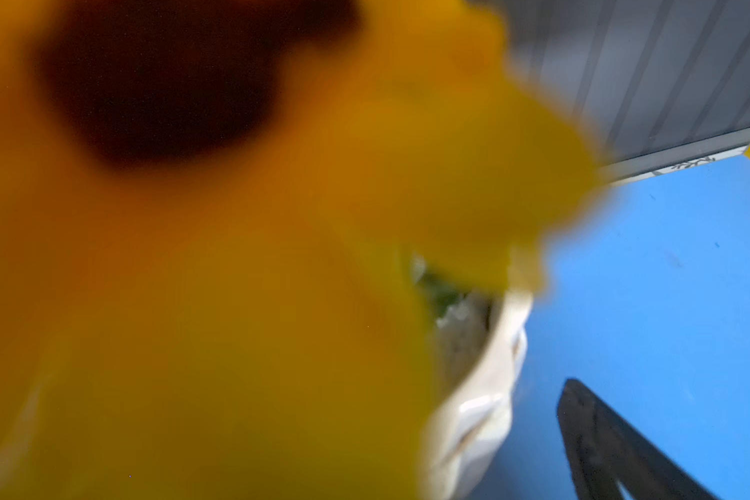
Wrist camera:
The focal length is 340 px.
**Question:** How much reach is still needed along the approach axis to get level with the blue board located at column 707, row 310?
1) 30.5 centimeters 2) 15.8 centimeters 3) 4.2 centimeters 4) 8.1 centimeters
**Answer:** 3

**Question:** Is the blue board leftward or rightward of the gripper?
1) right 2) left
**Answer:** 1

